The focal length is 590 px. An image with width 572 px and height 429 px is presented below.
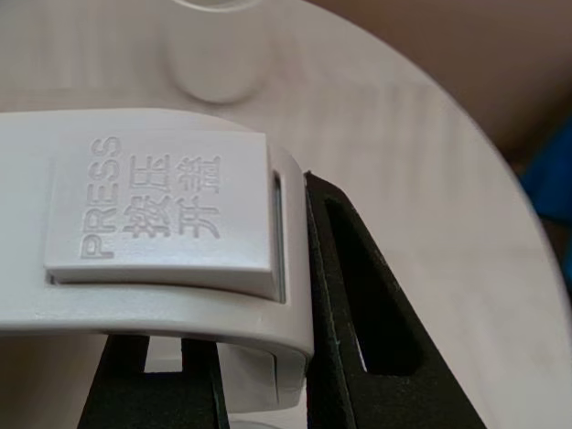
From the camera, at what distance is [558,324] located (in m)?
0.38

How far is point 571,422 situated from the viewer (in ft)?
1.17

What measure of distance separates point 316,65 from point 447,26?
23.3cm

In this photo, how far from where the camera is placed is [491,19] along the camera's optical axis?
0.63 meters

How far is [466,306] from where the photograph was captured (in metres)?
0.38

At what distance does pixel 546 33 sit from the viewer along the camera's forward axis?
25.62 inches

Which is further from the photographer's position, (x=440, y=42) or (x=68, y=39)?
(x=440, y=42)

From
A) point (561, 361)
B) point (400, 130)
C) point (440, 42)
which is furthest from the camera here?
point (440, 42)

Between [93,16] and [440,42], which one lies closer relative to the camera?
[93,16]

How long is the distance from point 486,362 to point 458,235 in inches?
3.27

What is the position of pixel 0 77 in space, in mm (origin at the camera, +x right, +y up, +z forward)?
(-227, 109, 440)

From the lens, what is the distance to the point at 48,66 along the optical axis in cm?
44.8

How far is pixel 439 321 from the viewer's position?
1.228ft

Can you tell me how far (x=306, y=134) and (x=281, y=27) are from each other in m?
0.11

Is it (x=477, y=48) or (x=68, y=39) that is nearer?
(x=68, y=39)

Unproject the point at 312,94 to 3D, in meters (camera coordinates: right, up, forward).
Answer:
(0.018, 0.090, 0.448)

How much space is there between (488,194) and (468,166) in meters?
0.02

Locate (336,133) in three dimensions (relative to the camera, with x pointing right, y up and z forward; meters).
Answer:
(0.034, 0.059, 0.433)

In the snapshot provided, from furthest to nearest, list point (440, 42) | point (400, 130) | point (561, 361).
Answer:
point (440, 42), point (400, 130), point (561, 361)

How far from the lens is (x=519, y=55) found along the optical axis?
0.68 meters

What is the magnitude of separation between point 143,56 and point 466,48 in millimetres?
371

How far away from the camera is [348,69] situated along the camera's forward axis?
46.1cm

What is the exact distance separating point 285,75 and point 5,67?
0.730 feet
